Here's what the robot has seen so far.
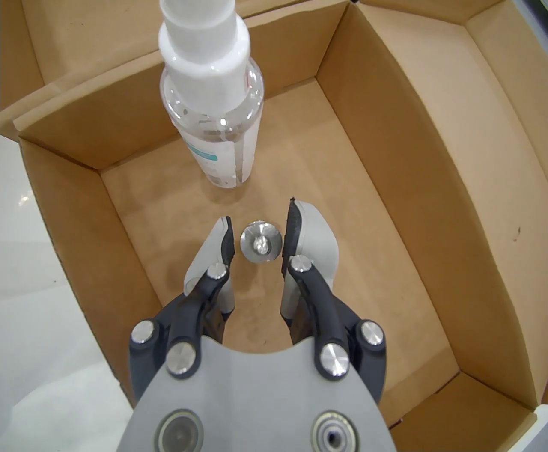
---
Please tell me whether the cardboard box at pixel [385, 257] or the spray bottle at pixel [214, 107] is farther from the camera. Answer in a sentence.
Comparing the spray bottle at pixel [214, 107] and the cardboard box at pixel [385, 257], the more distant object is the cardboard box.
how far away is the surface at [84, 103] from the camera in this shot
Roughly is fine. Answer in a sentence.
Looking through the camera, the surface at [84, 103] is about 10 centimeters away.
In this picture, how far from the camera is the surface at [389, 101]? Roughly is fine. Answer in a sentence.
Measured from the camera, the surface at [389, 101] is 13 centimeters away.
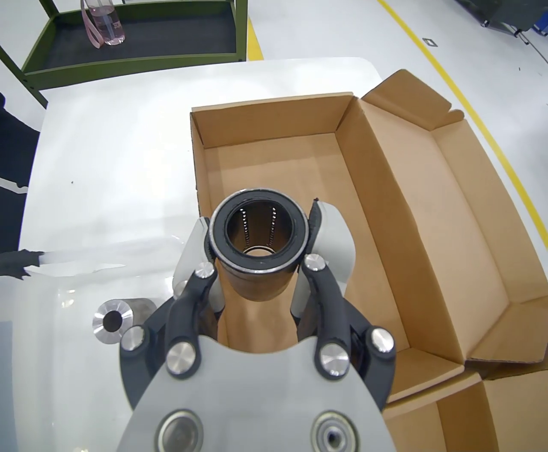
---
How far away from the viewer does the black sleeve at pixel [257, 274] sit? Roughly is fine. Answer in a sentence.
The distance between the lens and the black sleeve at pixel [257, 274] is 9 centimeters.
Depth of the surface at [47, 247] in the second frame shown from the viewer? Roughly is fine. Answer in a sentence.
The range from the camera to the surface at [47, 247] in the second frame shown is 24 centimeters.
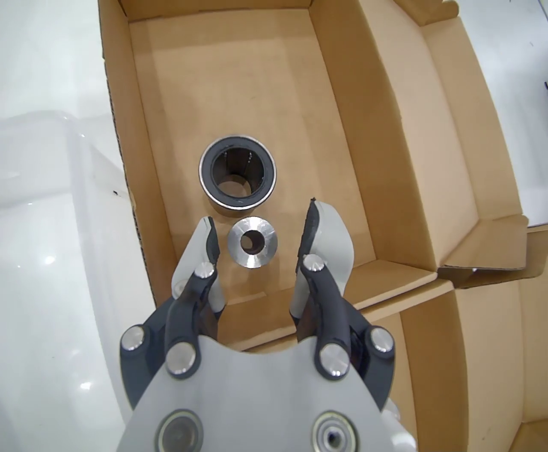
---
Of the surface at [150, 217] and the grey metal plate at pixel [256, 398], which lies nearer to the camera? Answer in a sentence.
For the surface at [150, 217] versus the grey metal plate at pixel [256, 398], closer to the camera is the grey metal plate at pixel [256, 398].
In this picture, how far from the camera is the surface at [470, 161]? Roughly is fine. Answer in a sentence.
The surface at [470, 161] lies at roughly 27 centimeters from the camera.
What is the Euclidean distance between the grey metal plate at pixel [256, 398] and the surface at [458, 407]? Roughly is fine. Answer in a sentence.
A straight line from the grey metal plate at pixel [256, 398] to the surface at [458, 407] would be 27 centimeters long.
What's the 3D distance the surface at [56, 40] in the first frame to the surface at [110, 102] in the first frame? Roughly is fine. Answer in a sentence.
The surface at [56, 40] in the first frame and the surface at [110, 102] in the first frame are 15 centimeters apart.
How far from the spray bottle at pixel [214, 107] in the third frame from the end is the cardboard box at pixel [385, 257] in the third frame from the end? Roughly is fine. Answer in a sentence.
The spray bottle at pixel [214, 107] in the third frame from the end lies at a distance from the cardboard box at pixel [385, 257] in the third frame from the end of about 18 centimeters.
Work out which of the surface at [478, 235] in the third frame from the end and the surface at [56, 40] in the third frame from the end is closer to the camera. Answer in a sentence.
From the camera's viewpoint, the closer of the surface at [478, 235] in the third frame from the end and the surface at [56, 40] in the third frame from the end is the surface at [478, 235] in the third frame from the end.
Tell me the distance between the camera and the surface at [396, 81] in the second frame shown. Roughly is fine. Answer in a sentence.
The image puts the surface at [396, 81] in the second frame shown at a depth of 24 centimeters.
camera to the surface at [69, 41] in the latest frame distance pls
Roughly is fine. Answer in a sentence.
The depth at the surface at [69, 41] in the latest frame is 19 centimeters.
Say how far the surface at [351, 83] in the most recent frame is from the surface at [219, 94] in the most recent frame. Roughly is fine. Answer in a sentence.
Measured point to point, the surface at [351, 83] in the most recent frame and the surface at [219, 94] in the most recent frame are 13 centimeters apart.
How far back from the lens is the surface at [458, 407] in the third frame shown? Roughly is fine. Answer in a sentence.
Seen from the camera, the surface at [458, 407] in the third frame shown lies at a depth of 17 centimeters.
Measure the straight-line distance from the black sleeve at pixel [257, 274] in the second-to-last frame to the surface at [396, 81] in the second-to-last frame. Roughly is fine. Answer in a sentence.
The distance from the black sleeve at pixel [257, 274] in the second-to-last frame to the surface at [396, 81] in the second-to-last frame is 30 centimeters.
